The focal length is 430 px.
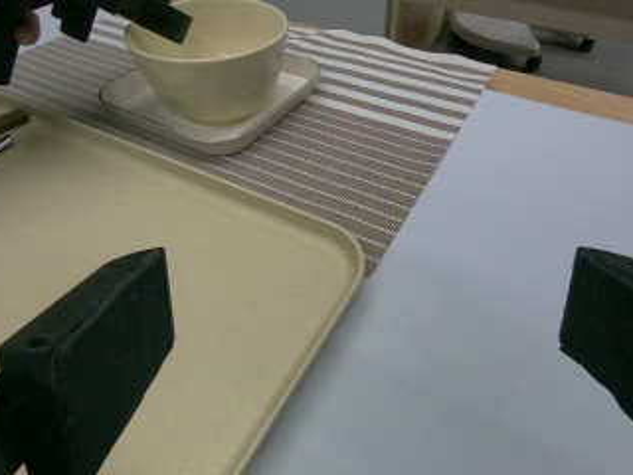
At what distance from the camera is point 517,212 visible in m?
0.281

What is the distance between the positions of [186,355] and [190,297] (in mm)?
34

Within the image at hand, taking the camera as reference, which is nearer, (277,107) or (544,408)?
(544,408)

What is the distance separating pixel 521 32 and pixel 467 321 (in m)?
1.793

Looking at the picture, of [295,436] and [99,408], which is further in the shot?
[295,436]

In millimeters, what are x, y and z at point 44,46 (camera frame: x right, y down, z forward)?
(-292, -205, 466)

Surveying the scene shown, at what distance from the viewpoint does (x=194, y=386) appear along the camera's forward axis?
0.660ft

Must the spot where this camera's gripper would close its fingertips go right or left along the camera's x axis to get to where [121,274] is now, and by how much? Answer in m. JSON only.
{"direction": "left", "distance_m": 0.047}

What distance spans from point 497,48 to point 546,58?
0.816 feet

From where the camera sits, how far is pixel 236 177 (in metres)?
0.308

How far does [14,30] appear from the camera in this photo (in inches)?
11.89

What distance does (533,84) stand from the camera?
41.5 cm

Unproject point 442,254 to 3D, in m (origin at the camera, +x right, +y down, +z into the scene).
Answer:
(0.076, 0.010, 0.257)

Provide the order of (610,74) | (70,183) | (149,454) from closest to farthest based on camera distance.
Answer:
(149,454) < (70,183) < (610,74)

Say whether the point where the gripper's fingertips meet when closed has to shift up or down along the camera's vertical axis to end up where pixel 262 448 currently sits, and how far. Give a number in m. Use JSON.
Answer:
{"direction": "down", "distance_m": 0.084}

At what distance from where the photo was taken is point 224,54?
0.380 metres

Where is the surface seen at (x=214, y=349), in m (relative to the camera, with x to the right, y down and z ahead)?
(-0.050, 0.055, 0.215)

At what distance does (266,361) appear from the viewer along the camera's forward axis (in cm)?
20.9

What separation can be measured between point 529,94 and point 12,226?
1.414 feet

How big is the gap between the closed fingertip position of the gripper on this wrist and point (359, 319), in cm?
12.2

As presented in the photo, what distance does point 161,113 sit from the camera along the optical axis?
0.364 m

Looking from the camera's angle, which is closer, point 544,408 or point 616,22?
point 544,408

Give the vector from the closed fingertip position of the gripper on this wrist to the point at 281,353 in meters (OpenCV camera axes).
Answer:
(-0.029, 0.050, 0.100)

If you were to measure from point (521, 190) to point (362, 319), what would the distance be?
0.509 feet

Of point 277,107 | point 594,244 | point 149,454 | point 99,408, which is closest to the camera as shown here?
point 99,408

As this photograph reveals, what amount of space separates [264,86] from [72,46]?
0.276 m

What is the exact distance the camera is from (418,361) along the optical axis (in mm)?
211
